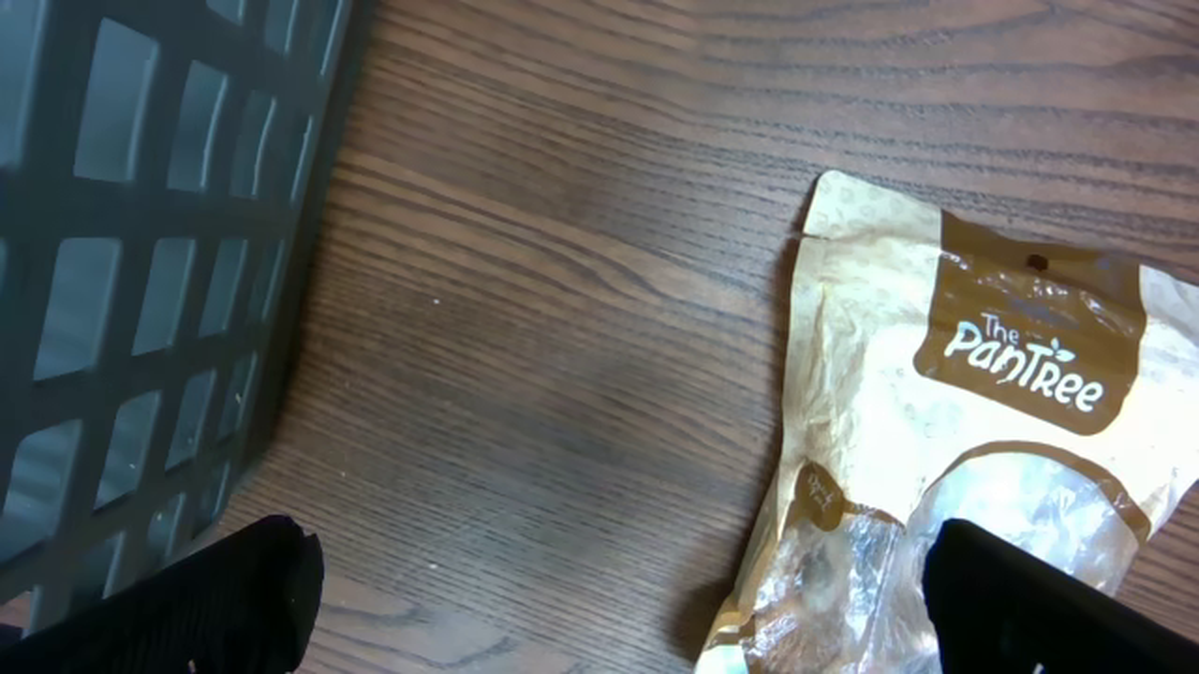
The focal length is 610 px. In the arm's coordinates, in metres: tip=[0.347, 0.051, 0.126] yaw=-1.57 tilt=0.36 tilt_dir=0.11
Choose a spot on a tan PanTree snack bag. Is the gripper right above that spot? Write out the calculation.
Tan PanTree snack bag: pixel (993, 382)
Spot straight below the gripper: (613, 392)
Gap right in the picture ≈ 0.123 m
Gap up in the picture ≈ 0.010 m
Picture right, in the arm's axes = (cos(yaw), sin(yaw)) = (cos(-1.57), sin(-1.57)) = (0.001, -1.000)
Picture up, in the arm's axes = (-sin(yaw), cos(yaw)) = (1.000, 0.001)
Move = gap right × picture right + gap up × picture up = 0.123 × (0.001, -1.000) + 0.010 × (1.000, 0.001) = (0.010, -0.123) m
Goal = tip + move = (0.347, 0.051) + (0.010, -0.123) = (0.357, -0.072) m
Length of the move = √(0.010² + (-0.123)²) = 0.123 m
Lined up (within 0.02 m)? 0.123 ≥ 0.02, so no
